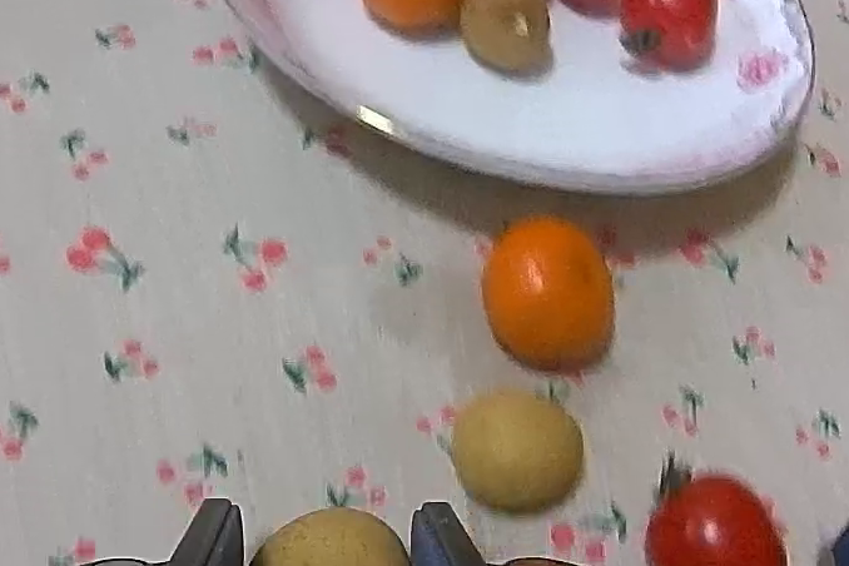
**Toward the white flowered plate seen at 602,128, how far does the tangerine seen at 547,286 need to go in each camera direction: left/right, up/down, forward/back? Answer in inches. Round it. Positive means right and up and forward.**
+1, +2, +2

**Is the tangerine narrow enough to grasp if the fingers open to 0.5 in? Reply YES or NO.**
NO

